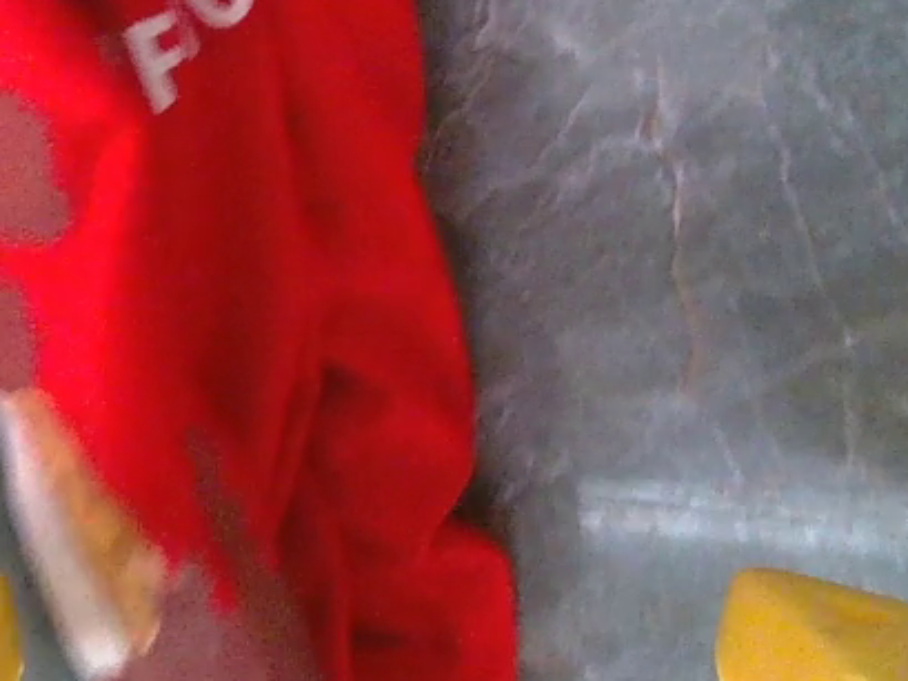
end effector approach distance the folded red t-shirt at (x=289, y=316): 2 cm.
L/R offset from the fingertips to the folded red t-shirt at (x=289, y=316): 1 cm left.
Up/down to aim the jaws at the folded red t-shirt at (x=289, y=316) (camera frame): Up.
